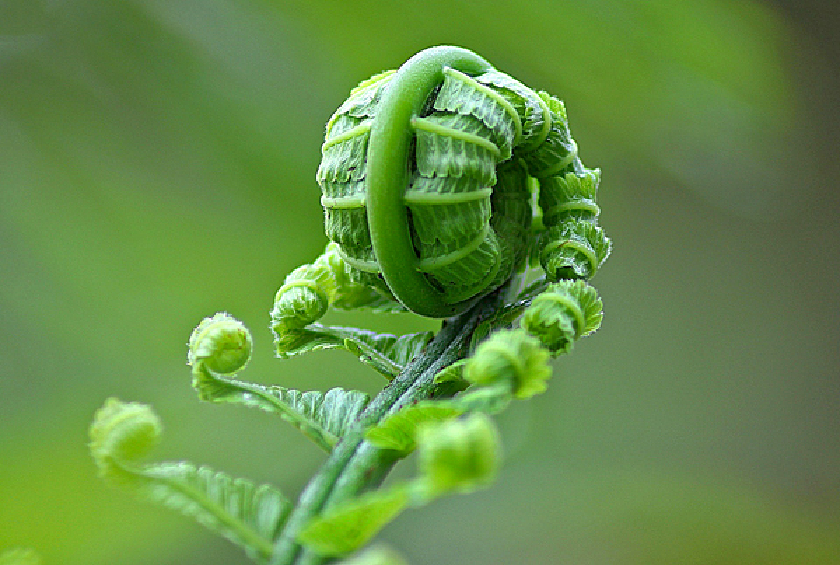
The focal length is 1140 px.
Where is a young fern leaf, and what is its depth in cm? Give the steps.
Location: (289, 404)
Edge pixels: (193, 382), (354, 419)
Size in pixels = sqrt((354 - 193)**2 + (419 - 382)**2) = 165 px
Real size ~ 1.4 cm
Distance = focal length * real size / size in pixels = 1140 * 1.4 / 165 = 9.7 cm
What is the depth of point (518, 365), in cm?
8.1
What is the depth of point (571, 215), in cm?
10.4
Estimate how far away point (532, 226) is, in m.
0.109
